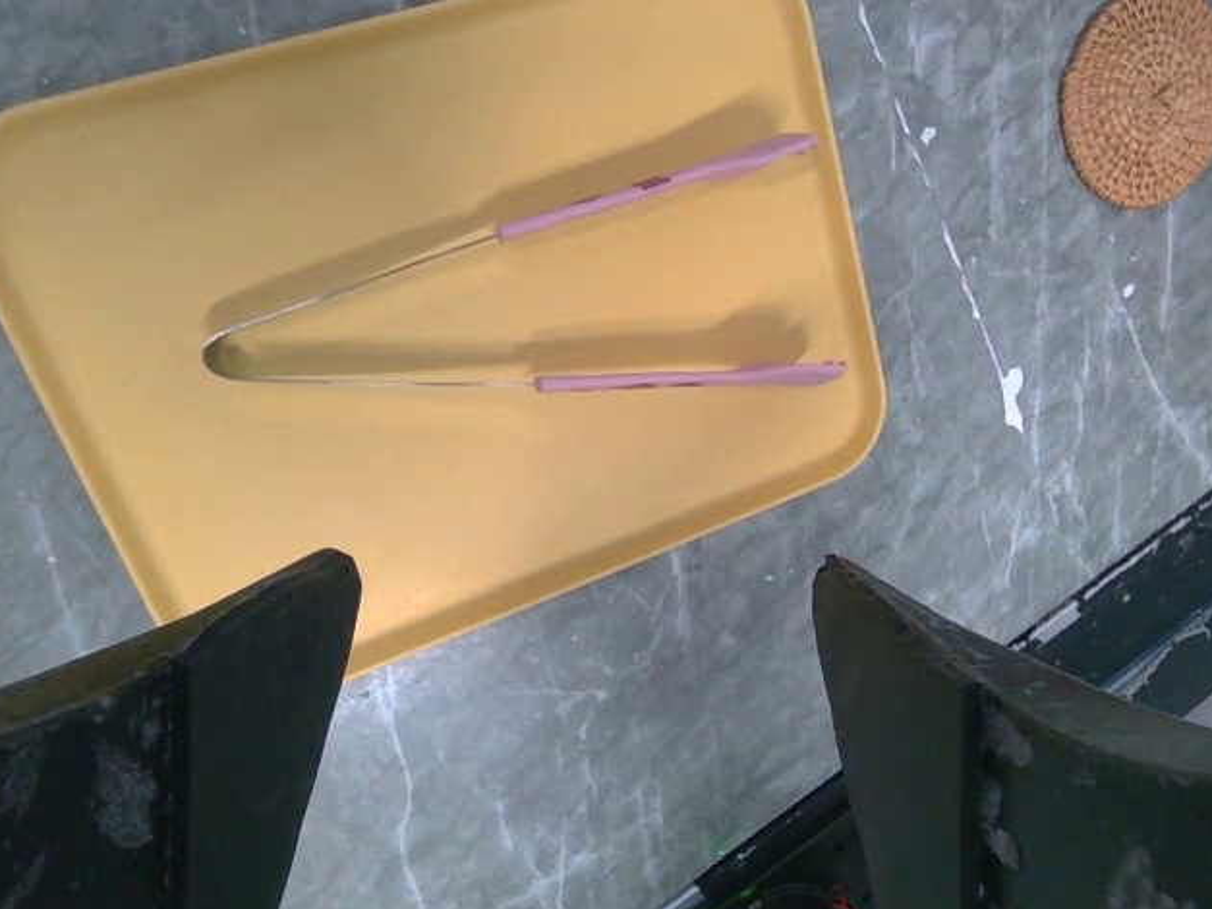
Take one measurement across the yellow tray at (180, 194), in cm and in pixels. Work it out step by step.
Physical size ≈ 31.5 cm
Edge pixels: (55, 422), (851, 226)
Apparent size = sqrt((851 - 55)^2 + (422 - 226)^2) = 820 px
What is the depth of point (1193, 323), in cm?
43.3
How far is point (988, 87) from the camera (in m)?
0.37
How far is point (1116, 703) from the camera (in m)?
0.08
